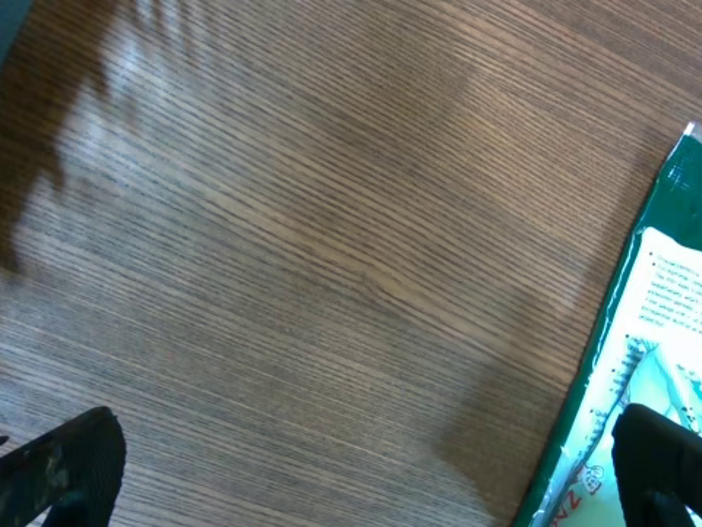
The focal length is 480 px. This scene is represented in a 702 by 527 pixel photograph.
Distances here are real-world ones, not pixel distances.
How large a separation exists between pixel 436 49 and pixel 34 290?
179 mm

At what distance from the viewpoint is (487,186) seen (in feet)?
0.634

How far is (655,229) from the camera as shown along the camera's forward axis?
194mm

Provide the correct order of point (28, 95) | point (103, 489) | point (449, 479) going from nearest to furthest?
point (103, 489) < point (28, 95) < point (449, 479)

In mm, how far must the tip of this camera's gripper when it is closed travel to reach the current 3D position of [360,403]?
100

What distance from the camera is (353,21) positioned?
0.607 ft

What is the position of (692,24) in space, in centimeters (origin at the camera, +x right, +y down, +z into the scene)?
(15.0, -10.5, 20.1)

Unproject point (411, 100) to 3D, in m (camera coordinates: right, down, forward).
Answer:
(0.024, -0.065, 0.189)

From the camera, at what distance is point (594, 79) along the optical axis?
0.647 ft

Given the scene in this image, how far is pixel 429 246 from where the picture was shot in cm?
19.2

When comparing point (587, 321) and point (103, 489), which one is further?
point (587, 321)

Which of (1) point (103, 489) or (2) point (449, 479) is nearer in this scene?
(1) point (103, 489)

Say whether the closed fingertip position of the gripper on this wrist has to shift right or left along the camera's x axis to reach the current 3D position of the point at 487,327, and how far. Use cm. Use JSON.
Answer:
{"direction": "right", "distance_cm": 5.4}

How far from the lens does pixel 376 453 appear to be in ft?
0.636

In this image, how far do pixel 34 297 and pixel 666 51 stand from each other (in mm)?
276

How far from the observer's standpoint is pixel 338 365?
190 mm

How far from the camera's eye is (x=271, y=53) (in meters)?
0.182

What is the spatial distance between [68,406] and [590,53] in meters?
0.253

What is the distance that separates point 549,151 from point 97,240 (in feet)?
0.597

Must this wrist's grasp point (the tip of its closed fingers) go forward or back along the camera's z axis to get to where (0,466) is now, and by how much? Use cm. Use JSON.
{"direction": "back", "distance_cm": 2.5}

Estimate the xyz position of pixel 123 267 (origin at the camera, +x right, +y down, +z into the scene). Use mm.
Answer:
(-85, 1, 181)

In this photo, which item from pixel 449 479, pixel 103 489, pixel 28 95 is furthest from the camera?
pixel 449 479

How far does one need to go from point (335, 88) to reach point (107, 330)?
0.414 feet

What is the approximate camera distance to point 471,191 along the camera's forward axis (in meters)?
0.193

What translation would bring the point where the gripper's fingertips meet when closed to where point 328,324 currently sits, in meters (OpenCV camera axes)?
(-0.012, -0.010, 0.094)

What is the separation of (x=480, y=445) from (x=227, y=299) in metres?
0.121
